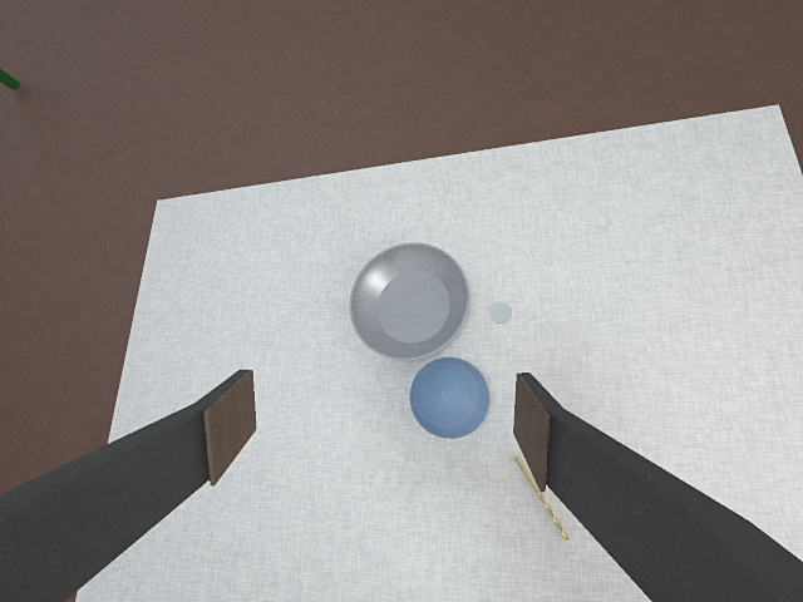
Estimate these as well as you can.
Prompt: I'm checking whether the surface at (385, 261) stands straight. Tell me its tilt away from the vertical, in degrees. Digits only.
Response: 37

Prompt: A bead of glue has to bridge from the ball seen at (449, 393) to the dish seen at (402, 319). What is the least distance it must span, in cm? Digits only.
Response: 0.9

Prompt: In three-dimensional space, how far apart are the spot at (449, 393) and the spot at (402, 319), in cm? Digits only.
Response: 11.5

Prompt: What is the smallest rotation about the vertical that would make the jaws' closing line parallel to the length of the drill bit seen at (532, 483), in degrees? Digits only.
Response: 60

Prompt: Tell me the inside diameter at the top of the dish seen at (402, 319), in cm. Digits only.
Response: 11.2

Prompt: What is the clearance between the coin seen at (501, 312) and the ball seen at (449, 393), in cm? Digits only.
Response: 5.5

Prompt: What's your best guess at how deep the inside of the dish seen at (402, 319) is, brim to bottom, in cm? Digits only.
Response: 2.3

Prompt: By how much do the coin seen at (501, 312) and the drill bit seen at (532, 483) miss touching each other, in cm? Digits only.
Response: 11.6

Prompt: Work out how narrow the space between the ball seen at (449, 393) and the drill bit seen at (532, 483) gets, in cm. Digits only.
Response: 4.2

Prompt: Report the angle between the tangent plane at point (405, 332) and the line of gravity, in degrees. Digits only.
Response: 90

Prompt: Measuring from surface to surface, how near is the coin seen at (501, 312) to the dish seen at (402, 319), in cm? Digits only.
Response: 2.7

